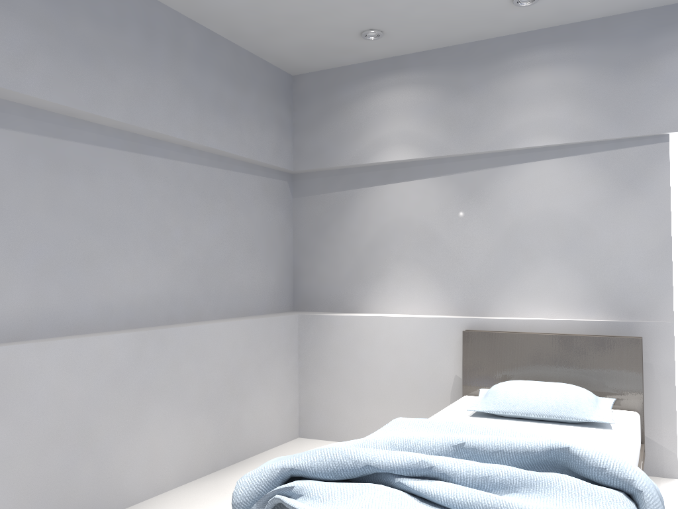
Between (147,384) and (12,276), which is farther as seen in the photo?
(147,384)

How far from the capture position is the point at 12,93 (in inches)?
101

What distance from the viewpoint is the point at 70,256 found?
2.94 metres

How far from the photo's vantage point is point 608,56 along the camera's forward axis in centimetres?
357

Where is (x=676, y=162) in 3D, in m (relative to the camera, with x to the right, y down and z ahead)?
(2.49, -0.68, 4.34)

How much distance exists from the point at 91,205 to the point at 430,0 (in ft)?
7.17

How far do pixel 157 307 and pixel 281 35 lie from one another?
1906 mm

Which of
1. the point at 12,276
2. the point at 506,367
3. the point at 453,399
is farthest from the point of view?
the point at 453,399

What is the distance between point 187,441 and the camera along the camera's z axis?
11.1 ft

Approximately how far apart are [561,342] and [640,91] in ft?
5.11

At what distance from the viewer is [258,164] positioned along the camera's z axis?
4.28 m

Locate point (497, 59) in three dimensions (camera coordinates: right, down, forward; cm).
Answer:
(105, -129, 388)

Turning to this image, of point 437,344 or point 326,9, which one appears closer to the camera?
point 326,9

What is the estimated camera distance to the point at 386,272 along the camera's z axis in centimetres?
430

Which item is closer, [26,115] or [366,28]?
[26,115]

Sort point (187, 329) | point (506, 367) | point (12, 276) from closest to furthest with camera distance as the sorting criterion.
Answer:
point (12, 276) < point (187, 329) < point (506, 367)

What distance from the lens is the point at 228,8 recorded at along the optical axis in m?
3.44

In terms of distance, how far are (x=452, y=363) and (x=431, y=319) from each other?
317 mm

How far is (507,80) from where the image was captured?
3.84 meters

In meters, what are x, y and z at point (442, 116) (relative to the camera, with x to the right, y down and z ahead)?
(0.71, -0.95, 4.04)

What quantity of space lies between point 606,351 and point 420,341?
45.6 inches

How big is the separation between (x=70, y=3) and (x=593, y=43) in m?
2.96

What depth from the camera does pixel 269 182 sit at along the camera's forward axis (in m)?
4.44
